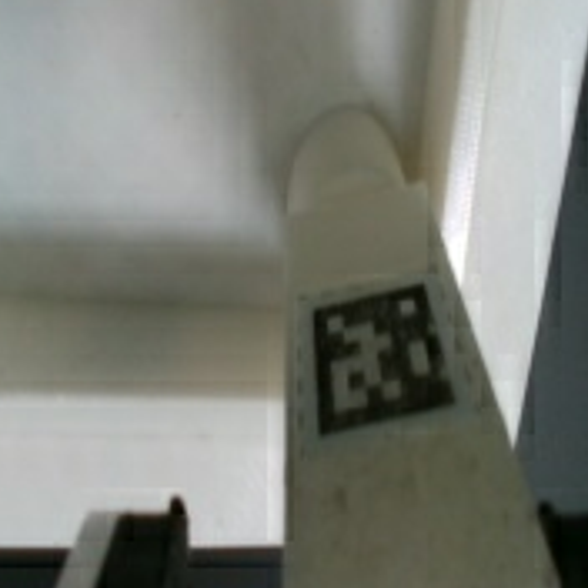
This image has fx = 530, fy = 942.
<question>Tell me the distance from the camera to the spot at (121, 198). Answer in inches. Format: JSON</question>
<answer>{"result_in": 5.6}</answer>
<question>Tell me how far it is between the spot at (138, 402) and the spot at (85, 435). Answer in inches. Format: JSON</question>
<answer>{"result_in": 0.5}</answer>
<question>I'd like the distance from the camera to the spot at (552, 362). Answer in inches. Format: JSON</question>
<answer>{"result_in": 6.5}</answer>
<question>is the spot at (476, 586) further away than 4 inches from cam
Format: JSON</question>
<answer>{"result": false}</answer>
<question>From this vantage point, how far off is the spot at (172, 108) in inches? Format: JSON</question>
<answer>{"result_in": 5.4}</answer>
